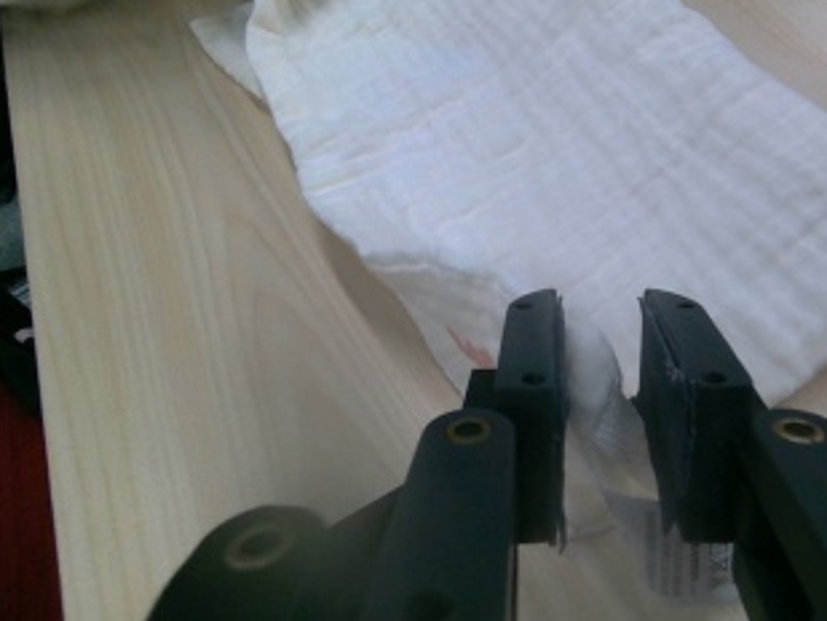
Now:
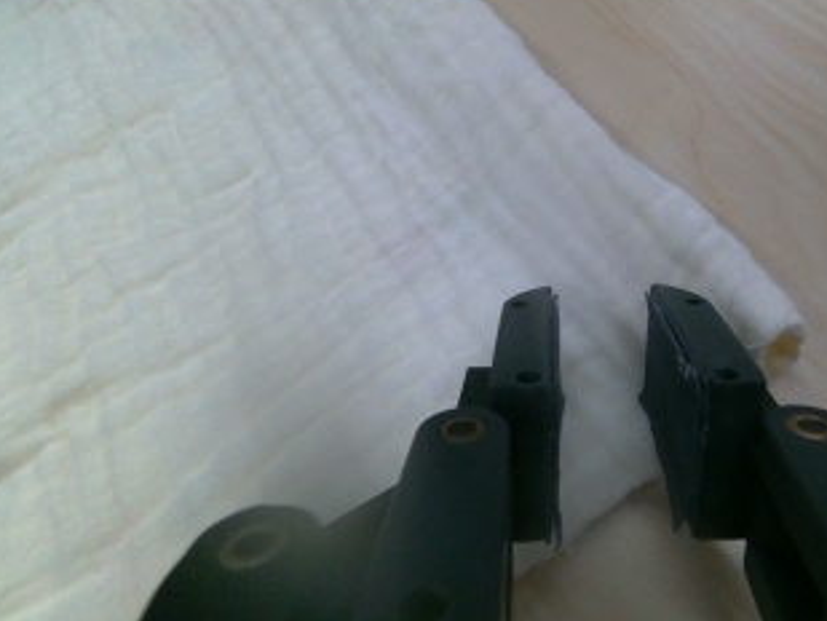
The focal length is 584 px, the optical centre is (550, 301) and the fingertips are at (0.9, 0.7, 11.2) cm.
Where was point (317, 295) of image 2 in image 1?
[587, 225]
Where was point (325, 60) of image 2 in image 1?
[576, 57]
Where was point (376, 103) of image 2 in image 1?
[616, 82]
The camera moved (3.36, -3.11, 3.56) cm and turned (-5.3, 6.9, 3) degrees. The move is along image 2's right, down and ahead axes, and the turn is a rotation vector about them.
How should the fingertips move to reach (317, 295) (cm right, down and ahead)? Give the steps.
Same point in image 1: (587, 225)
Lens distortion: small
Without the rotation = (587, 225) rotated by (5.3, -6.9, -3) degrees = (511, 169)
Parallax in x = 511 - 317 = 194 px
Pixels from centre = 511 - 550 = -39 px
Depth = (focal length * move right - pixels from centre * move ahead) / parallax = (584 * 3.36 - (-39) * 3.56) / 194 = (1962.24 - (-138.84)) / 194 = 2101.08 / 194 = 10.8 cm
Right of the camera = (x - centre x) * depth / focal length = (317 - 550) * 10.8 / 584 = -4.3 cm
Down from the camera = (y - centre y) * depth / focal length = (295 - 301) * 10.8 / 584 = -0.1 cm
From the fingertips = (right, down, depth) - fingertips = (-4.3, -0.1, 10.8) - (0.9, 0.7, 11.2) = (-5.2, -0.8, -0.4) cm
Is that point where the fingertips would close? no
